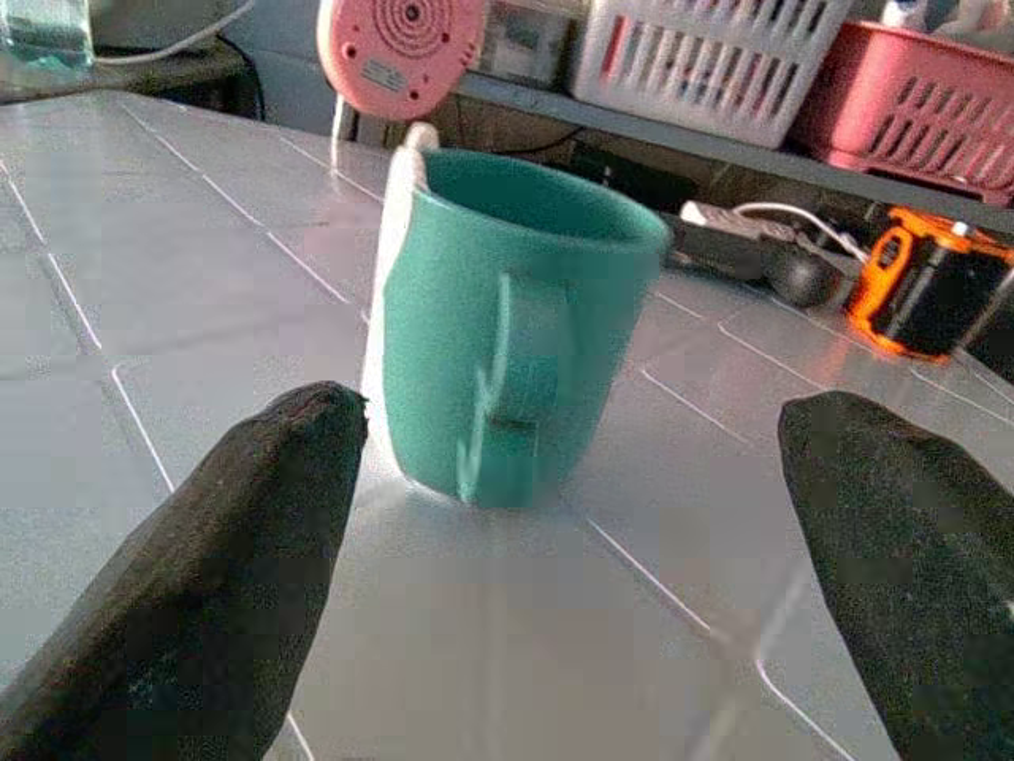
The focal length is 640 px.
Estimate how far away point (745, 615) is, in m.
0.188
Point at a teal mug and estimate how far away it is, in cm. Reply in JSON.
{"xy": [523, 268], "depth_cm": 15.2}
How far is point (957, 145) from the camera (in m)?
0.613
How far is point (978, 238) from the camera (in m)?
0.420
